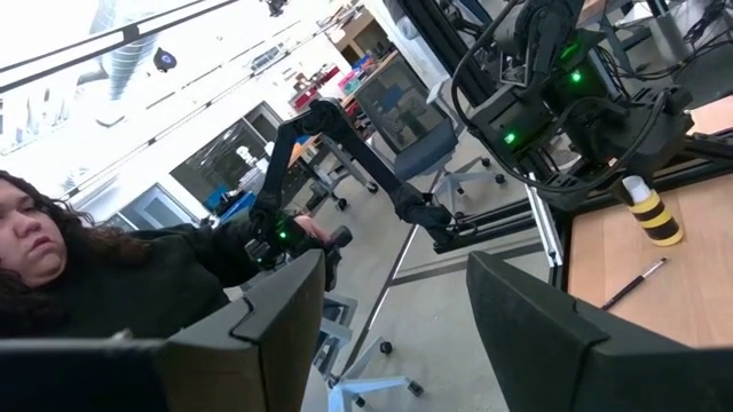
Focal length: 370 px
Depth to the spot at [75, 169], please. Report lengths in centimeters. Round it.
381cm
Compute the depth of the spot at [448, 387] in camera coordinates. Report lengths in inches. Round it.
63in
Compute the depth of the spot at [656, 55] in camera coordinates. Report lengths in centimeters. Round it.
219cm
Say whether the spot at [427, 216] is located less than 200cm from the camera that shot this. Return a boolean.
true
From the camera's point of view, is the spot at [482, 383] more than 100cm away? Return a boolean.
true
